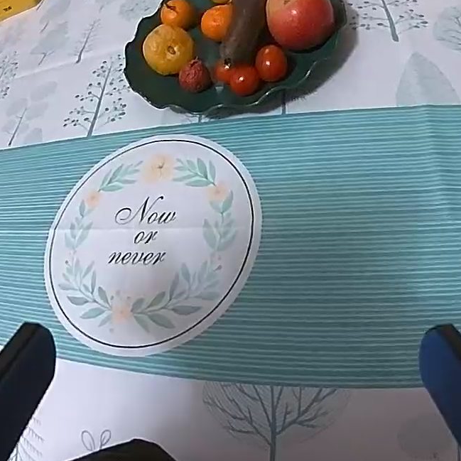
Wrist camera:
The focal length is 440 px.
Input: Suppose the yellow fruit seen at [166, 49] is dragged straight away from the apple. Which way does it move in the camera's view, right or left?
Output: Left.
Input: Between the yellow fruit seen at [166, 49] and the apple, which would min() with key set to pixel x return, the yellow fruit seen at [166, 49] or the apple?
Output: The yellow fruit.
